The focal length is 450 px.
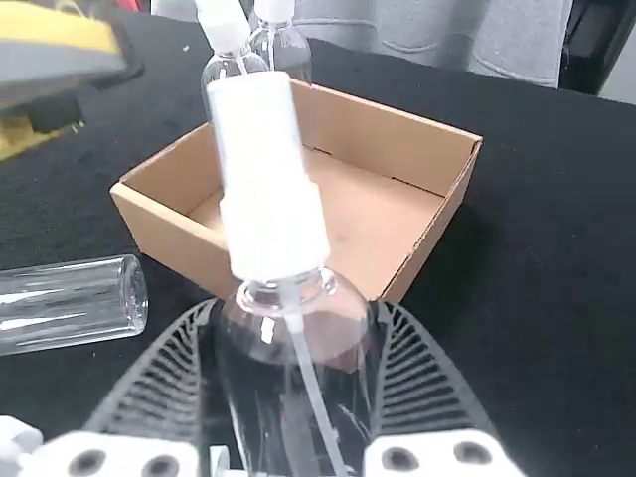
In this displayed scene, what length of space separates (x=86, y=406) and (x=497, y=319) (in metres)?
0.208

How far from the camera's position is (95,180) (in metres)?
0.338

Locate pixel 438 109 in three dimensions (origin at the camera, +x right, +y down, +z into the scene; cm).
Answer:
(10.4, -10.2, 37.2)

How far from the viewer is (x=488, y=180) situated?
310 millimetres

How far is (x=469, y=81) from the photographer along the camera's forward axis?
1.312 feet

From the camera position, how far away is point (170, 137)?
37.2cm

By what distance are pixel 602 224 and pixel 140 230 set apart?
0.275 m

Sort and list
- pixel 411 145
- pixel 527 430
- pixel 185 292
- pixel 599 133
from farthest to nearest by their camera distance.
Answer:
pixel 599 133 → pixel 411 145 → pixel 185 292 → pixel 527 430

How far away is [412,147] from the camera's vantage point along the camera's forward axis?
0.294m

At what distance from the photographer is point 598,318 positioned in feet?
0.771

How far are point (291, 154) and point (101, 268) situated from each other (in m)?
0.170

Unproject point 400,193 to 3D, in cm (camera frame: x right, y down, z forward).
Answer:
(6.1, -2.8, 31.0)

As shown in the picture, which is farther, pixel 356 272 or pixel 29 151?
pixel 29 151

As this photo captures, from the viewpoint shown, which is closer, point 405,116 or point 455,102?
point 405,116

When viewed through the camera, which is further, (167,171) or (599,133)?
(599,133)

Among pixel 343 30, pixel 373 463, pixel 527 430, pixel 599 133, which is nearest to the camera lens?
pixel 373 463

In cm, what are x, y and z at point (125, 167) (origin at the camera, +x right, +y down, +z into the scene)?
(-14.3, -5.1, 34.7)

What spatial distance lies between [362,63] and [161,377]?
1.341 feet

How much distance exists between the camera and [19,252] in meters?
0.289

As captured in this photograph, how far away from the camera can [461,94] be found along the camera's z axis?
385 millimetres

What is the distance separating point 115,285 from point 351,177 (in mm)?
173

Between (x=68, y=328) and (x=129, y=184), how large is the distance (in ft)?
0.269

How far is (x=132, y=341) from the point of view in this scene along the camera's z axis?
0.776 feet
